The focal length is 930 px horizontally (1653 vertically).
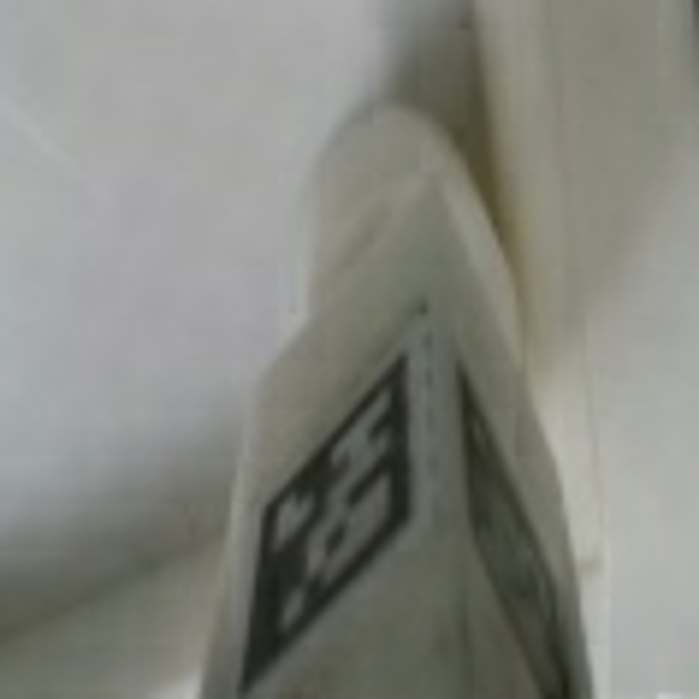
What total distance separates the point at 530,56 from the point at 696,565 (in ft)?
0.18

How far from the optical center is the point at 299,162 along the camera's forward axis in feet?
0.52

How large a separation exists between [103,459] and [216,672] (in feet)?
0.25

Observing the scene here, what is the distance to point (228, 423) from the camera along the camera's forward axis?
0.17 metres

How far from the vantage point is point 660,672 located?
0.501 ft

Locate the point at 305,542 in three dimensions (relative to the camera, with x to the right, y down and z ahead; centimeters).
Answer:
(-0.5, 1.1, 9.6)

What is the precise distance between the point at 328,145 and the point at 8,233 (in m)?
0.05

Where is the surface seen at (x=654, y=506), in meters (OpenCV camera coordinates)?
(0.048, 0.014, 0.146)

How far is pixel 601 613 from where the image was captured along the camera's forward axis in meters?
0.15

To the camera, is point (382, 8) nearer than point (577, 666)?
No

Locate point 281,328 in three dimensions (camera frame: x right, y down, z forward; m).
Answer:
(-0.012, -0.002, 0.163)

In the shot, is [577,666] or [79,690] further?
[79,690]

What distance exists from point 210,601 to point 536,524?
0.07m

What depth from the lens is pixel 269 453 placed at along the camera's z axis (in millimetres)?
115

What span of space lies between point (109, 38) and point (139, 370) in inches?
1.27

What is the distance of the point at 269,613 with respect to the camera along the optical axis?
0.308ft

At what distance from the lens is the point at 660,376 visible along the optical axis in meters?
0.14

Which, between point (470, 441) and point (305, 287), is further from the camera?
point (305, 287)

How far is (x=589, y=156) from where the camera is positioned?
134mm

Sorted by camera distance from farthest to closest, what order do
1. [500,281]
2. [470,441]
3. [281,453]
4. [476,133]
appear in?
[476,133], [500,281], [281,453], [470,441]

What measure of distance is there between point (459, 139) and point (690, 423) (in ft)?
0.15

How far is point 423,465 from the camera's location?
0.291 feet

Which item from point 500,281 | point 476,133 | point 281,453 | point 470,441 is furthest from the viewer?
point 476,133
